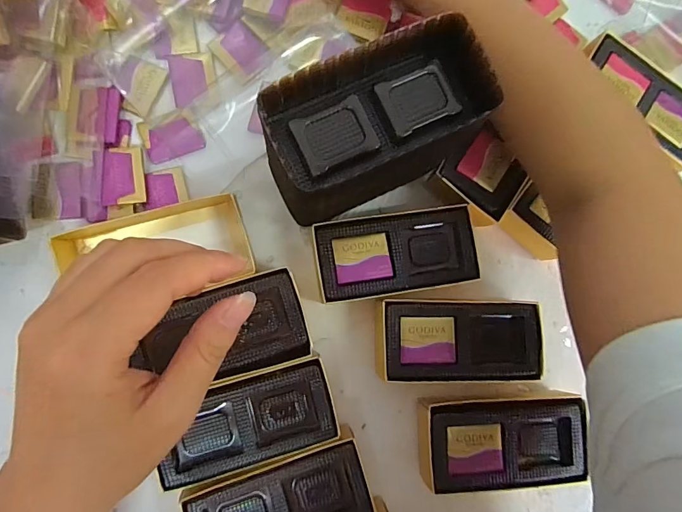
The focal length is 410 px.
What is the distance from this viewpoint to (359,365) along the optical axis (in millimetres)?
304

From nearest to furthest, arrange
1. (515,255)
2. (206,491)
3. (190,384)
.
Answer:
(190,384)
(206,491)
(515,255)

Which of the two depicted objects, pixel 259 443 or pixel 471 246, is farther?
pixel 471 246

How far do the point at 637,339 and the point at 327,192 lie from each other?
19.0 centimetres

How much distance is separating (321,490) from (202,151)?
0.250 meters

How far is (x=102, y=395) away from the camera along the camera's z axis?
5.37 inches

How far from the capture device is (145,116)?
29.6cm

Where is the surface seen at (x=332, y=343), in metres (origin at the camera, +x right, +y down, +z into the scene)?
(-0.006, 0.065, 0.303)

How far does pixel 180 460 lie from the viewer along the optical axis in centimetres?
25.3

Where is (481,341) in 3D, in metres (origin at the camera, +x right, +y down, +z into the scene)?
(0.100, 0.060, 0.288)

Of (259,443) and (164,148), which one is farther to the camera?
(164,148)

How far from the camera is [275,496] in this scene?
264mm

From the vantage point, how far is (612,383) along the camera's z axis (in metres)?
0.191

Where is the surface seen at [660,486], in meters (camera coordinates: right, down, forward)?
(0.129, 0.093, 0.164)

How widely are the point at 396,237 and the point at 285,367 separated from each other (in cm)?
11.7

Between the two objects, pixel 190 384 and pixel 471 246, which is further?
pixel 471 246

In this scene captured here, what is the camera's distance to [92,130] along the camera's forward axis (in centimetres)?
28.3

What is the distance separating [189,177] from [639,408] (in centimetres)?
29.6

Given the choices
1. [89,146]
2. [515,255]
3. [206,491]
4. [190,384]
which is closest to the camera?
[190,384]

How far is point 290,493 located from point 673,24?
0.500 metres

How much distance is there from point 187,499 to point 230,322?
0.523ft

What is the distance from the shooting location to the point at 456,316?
0.286 meters

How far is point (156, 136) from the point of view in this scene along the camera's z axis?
0.966ft
